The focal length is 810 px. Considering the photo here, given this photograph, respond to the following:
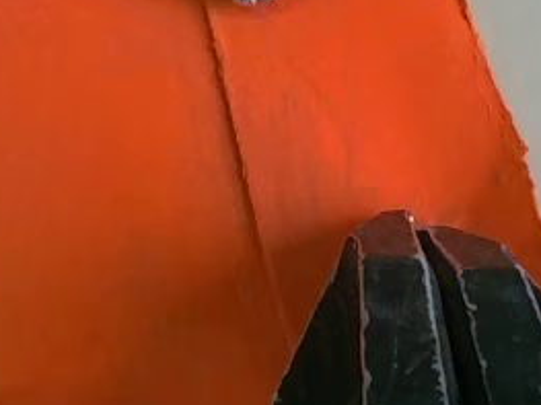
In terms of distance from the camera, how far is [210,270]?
105 mm

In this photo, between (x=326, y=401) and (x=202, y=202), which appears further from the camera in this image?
(x=202, y=202)

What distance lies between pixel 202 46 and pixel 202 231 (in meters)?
0.03

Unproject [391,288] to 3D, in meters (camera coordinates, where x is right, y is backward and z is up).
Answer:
(0.011, -0.075, -0.008)

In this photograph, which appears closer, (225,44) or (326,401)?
(326,401)

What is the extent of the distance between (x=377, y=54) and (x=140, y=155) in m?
0.04

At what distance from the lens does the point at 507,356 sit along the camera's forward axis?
0.219 feet

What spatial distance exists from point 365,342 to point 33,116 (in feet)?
0.20

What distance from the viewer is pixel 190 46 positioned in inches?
4.39

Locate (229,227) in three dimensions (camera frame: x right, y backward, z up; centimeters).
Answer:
(-0.5, -10.6, -0.3)

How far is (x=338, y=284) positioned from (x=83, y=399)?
1.55 inches

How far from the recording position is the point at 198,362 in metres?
0.10

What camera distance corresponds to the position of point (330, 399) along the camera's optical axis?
0.07m

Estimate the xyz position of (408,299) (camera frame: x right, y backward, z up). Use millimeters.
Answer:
(13, -73, -9)

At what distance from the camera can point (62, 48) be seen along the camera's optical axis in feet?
0.37

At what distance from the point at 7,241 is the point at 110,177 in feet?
0.05

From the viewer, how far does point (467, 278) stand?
76mm

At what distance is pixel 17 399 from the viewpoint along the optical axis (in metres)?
0.10

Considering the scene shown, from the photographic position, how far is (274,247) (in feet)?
0.34
